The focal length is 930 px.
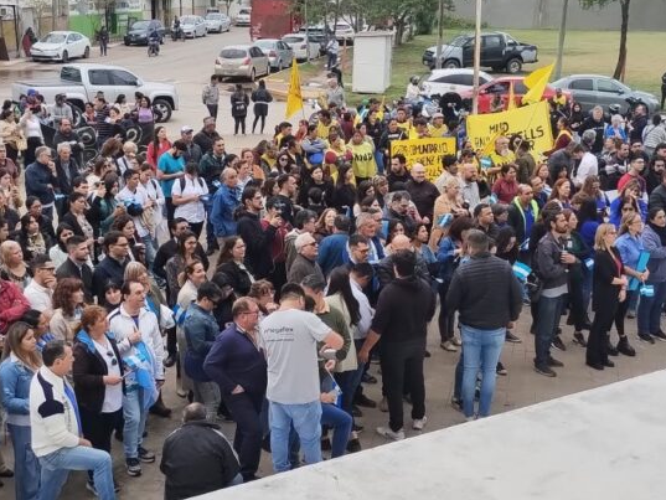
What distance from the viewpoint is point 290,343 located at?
20.8ft

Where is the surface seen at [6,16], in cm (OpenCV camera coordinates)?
(-1578, -1126, 4528)

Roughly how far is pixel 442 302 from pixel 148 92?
18324 mm

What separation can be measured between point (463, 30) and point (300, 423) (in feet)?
184

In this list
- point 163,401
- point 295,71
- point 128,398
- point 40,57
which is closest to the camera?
point 128,398

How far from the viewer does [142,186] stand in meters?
11.1

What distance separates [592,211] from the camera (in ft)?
32.6

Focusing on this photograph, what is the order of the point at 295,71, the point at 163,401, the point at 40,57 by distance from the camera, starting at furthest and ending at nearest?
the point at 40,57 > the point at 295,71 > the point at 163,401

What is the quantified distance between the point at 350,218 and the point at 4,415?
199 inches

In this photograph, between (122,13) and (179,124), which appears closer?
(179,124)

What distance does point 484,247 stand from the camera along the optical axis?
779 cm

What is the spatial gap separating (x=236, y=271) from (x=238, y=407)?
1.82 meters

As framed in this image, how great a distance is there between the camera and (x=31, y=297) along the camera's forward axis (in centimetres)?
755

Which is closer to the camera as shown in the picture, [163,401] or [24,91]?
[163,401]

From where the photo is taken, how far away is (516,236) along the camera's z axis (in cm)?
1036

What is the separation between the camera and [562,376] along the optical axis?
941cm

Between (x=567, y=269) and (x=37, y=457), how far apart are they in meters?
5.62

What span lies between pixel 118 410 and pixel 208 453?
1.64 m

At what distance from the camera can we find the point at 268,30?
4991 cm

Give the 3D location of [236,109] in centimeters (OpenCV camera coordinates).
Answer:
(-247, -357, 2395)

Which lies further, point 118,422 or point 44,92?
point 44,92

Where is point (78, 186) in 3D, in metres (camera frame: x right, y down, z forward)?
(-2.87, -0.71, 10.53)

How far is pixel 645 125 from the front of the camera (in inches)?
746
